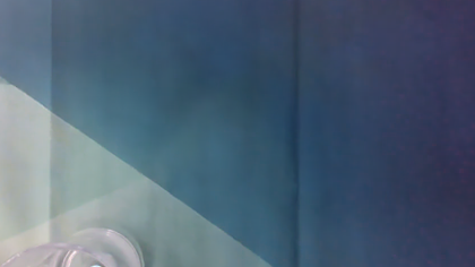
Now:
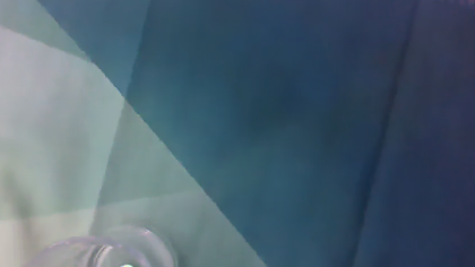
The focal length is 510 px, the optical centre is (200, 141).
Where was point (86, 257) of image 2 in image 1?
[54, 264]
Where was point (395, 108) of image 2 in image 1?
[302, 58]
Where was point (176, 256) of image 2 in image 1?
[140, 248]
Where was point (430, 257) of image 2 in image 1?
[364, 185]
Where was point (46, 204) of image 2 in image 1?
[1, 229]
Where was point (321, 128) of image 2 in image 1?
[241, 93]
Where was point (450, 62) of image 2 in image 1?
[341, 5]
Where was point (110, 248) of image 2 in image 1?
[75, 252]
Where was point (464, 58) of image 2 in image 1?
out of view
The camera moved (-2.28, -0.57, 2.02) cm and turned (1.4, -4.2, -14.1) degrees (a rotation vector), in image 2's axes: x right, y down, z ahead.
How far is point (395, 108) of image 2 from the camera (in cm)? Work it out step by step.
In image 1: (302, 58)
Lens distortion: small
Without the rotation = (302, 58) rotated by (-1.4, 4.2, 14.1) degrees = (357, 102)
Parallax in x = 357 - 395 = -38 px
Pixels from centre = 357 - 200 = 157 px
Depth = (focal length * move right - pixels from centre * move ahead) / parallax = (510 * (-2.28) - 157 * 2.02) / (-38) = (-1162.8 - 317.14) / (-38) = -1479.94 / (-38) = 38.9 cm
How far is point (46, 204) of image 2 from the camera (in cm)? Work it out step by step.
In image 1: (1, 229)
Lens distortion: small
Without the rotation = (1, 229) rotated by (-1.4, 4.2, 14.1) degrees = (26, 194)
Parallax in x = 26 - 46 = -20 px
Pixels from centre = 26 - 200 = -174 px
Depth = (focal length * move right - pixels from centre * move ahead) / parallax = (510 * (-2.28) - (-174) * 2.02) / (-20) = (-1162.8 - (-351.48)) / (-20) = -811.32 / (-20) = 40.6 cm
